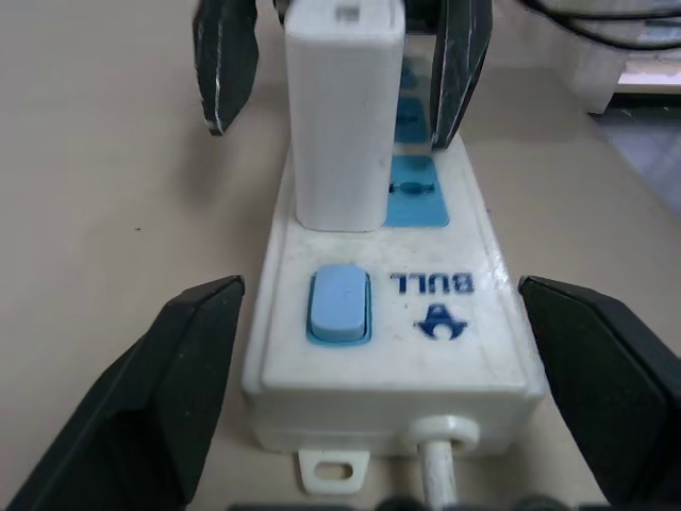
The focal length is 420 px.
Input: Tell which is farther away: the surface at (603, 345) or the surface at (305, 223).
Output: the surface at (305, 223)
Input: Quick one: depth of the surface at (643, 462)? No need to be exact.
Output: 64 mm, roughly.
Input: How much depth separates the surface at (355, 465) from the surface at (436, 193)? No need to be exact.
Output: Roughly 22 mm farther from the camera.
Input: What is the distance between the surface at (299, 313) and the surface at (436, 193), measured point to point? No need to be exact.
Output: I'd say 55 mm.
